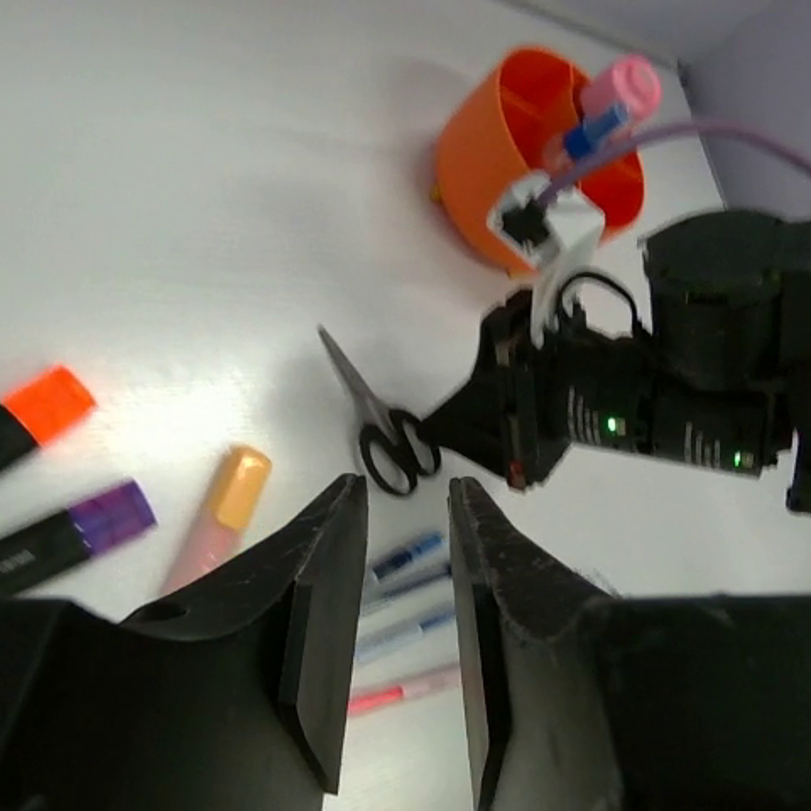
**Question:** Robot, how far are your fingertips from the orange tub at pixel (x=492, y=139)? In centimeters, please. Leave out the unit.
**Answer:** 35.0

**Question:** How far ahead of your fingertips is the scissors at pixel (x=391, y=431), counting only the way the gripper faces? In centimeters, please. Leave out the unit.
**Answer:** 17.1

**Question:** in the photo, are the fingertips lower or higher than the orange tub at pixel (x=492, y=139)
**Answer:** lower

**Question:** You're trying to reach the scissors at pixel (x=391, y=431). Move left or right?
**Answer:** left

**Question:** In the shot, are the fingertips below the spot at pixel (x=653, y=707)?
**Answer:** no

